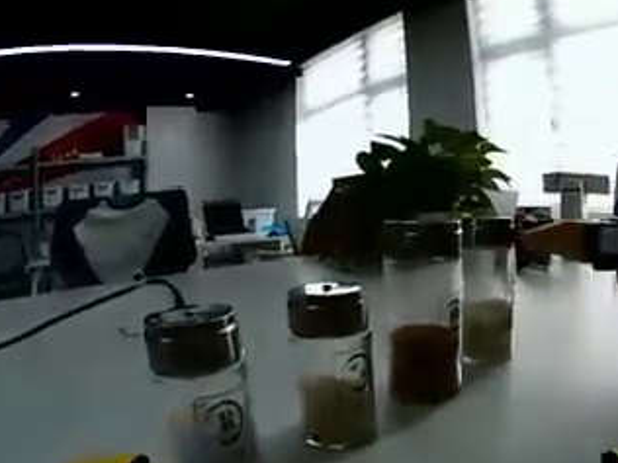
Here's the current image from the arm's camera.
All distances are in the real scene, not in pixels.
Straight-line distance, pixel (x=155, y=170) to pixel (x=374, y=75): 3.0 m.
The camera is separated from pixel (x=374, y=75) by 3.4 m.
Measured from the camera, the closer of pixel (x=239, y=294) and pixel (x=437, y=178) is pixel (x=239, y=294).
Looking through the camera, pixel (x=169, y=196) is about 1.2 m away.
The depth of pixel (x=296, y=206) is 4.5 m.
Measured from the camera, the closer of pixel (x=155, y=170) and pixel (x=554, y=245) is pixel (x=554, y=245).
